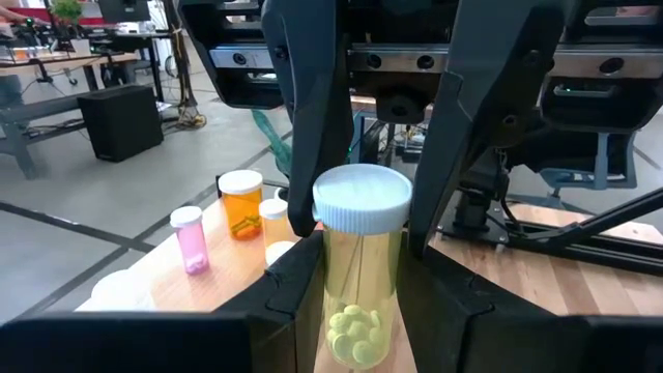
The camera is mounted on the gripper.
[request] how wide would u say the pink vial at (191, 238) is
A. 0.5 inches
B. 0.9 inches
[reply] B
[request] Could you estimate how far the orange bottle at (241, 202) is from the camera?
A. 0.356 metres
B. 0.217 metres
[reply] A
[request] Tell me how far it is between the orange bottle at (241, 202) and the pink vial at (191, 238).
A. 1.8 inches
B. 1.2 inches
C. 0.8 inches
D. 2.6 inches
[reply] D
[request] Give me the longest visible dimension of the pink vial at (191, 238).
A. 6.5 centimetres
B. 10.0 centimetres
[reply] A
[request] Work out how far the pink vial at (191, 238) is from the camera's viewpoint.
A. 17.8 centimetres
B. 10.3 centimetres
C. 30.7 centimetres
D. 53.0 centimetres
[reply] C
